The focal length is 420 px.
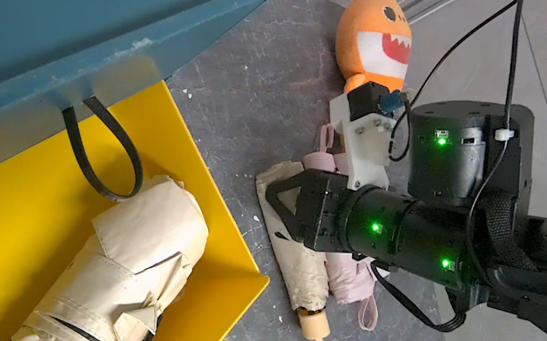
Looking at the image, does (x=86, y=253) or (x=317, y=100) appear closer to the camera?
(x=86, y=253)

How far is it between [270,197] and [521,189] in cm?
21.4

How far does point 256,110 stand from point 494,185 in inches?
10.93

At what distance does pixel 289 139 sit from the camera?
1.840 feet

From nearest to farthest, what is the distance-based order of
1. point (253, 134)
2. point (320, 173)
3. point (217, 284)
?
point (217, 284) < point (320, 173) < point (253, 134)

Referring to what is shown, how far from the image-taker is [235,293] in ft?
0.883

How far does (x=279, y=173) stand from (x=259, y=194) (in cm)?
3.3

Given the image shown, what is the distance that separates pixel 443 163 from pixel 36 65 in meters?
0.274

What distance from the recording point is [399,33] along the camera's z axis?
2.167 ft

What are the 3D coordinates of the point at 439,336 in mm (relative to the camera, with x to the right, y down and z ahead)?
(246, 243, 718)

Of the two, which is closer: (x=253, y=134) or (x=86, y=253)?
(x=86, y=253)

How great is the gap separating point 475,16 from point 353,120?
529 millimetres

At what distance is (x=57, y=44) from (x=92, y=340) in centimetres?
14.2

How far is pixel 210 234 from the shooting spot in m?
0.285

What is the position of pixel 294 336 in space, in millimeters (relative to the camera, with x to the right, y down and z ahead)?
(20, 173, 477)

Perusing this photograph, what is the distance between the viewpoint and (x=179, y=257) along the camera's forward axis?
241 mm

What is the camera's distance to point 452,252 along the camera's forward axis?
0.334 m

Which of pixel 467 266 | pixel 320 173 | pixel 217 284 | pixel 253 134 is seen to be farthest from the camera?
pixel 253 134

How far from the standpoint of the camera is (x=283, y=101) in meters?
0.573

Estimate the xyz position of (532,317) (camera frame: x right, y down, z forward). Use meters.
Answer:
(0.158, 0.089, 0.307)

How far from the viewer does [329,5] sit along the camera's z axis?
728 mm

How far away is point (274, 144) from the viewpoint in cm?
53.7
